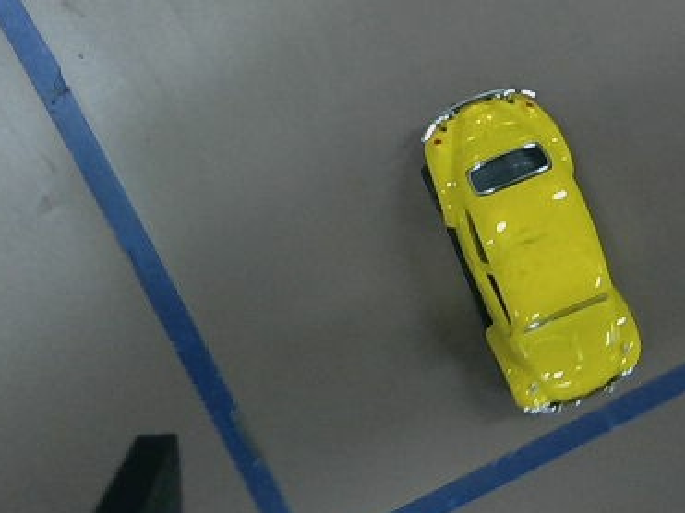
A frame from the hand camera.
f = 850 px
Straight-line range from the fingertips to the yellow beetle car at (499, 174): 11.9 cm.
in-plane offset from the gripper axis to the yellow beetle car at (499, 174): Right by 2.9 cm, up by 3.9 cm.
